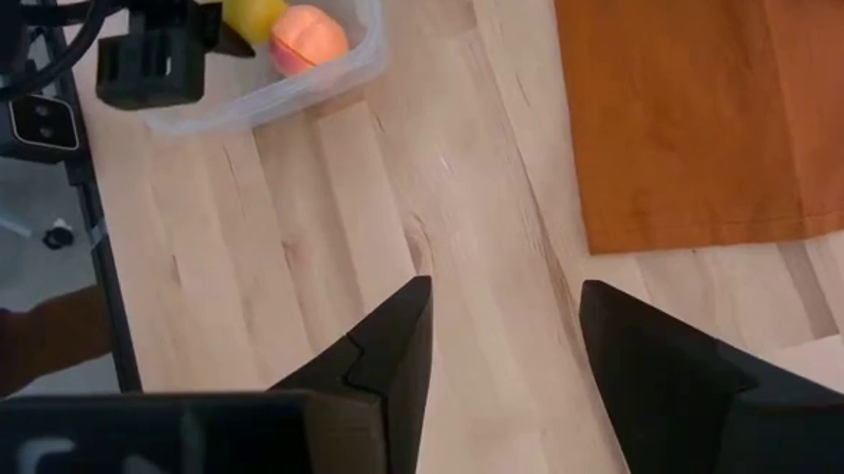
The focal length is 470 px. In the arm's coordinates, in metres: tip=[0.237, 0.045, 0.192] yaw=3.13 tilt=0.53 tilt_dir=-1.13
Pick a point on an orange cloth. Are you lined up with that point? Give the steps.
Orange cloth: pixel (741, 66)
Spot straight below the gripper: (547, 281)
Error right in the picture ≈ 0.119 m
Error up in the picture ≈ 0.128 m
Picture right, in the arm's axes = (cos(yaw), sin(yaw)) = (cos(3.13), sin(3.13)) = (-1.000, 0.012)
Picture up, in the arm's axes = (-sin(yaw), cos(yaw)) = (-0.012, -1.000)
Move = error right × picture right + error up × picture up = 0.119 × (-1.000, 0.012) + 0.128 × (-0.012, -1.000) = (-0.121, -0.127) m
Goal = tip + move = (0.237, 0.045) + (-0.121, -0.127) = (0.116, -0.082) m
Distance to move = √((-0.121)² + (-0.127)²) = 0.175 m
Lined up (within 0.02 m)? 0.175 ≥ 0.02, so no
